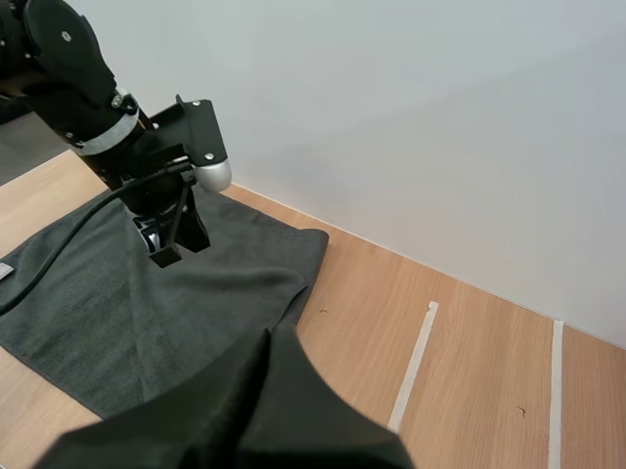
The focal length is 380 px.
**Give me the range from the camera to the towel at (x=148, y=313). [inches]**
18.1 inches

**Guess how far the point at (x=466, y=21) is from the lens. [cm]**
34.3 centimeters

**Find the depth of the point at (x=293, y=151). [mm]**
541 millimeters

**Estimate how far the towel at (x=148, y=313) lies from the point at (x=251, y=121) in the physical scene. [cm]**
29.2 centimeters

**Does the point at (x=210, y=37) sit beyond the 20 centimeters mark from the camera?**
yes

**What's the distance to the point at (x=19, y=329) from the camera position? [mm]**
433 millimeters

